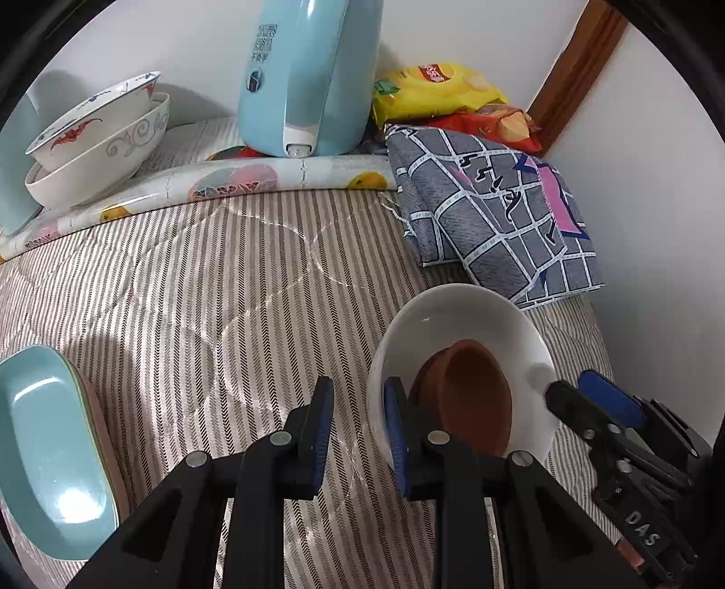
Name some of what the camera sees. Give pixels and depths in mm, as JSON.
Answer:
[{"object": "striped bed cover", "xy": [204, 290], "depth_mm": 178}]

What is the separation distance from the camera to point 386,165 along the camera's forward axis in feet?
0.769

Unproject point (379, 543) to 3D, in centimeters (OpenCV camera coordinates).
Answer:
(1.3, 14.4, 13.1)

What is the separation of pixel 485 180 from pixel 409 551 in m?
0.313

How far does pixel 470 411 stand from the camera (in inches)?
5.32

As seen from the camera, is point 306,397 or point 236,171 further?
point 236,171

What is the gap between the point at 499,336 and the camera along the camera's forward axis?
0.162 metres

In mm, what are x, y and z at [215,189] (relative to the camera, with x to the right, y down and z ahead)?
(-123, -108, 198)

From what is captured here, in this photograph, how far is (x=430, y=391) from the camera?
12.9 centimetres

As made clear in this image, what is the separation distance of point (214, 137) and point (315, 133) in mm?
151

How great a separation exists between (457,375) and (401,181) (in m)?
0.168

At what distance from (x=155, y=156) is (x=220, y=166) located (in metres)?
0.134

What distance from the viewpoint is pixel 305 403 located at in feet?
0.531

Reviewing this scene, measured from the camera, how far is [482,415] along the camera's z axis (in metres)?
0.134

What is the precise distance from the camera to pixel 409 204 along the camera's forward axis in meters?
0.217

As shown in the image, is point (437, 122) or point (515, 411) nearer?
point (515, 411)

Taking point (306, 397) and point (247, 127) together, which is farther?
point (247, 127)

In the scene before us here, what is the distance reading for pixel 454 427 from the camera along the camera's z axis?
130 mm
